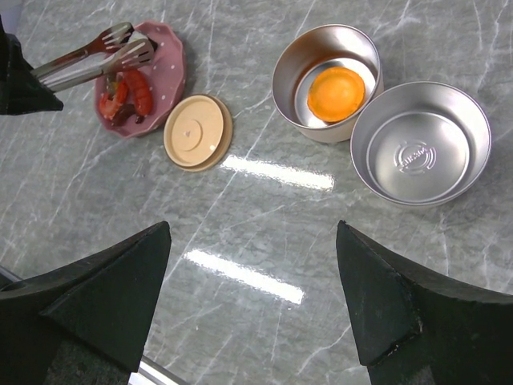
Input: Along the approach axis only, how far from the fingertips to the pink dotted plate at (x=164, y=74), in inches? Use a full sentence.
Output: The fingertips would draw even with the pink dotted plate at (x=164, y=74) after a forward move of 14.9 in.
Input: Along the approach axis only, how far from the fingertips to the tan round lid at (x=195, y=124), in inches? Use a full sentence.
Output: The fingertips would draw even with the tan round lid at (x=195, y=124) after a forward move of 11.2 in.
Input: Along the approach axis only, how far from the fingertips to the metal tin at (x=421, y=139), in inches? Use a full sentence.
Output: The fingertips would draw even with the metal tin at (x=421, y=139) after a forward move of 6.8 in.
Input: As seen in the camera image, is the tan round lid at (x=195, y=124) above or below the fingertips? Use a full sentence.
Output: The tan round lid at (x=195, y=124) appears above the fingertips in the camera image.
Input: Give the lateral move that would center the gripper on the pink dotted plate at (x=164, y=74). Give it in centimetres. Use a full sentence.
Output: In the left-right direction, the pink dotted plate at (x=164, y=74) is displaced from the claw by 15.3 cm left.
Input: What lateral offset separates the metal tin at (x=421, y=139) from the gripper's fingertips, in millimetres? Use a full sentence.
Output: With respect to the gripper tips, the lateral displacement of the metal tin at (x=421, y=139) is 172 mm right.
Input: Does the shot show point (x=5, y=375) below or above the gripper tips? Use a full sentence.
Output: In the shot, point (x=5, y=375) is below the gripper tips.
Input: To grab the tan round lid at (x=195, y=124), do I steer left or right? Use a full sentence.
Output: To center on the tan round lid at (x=195, y=124), the arm must translate left.
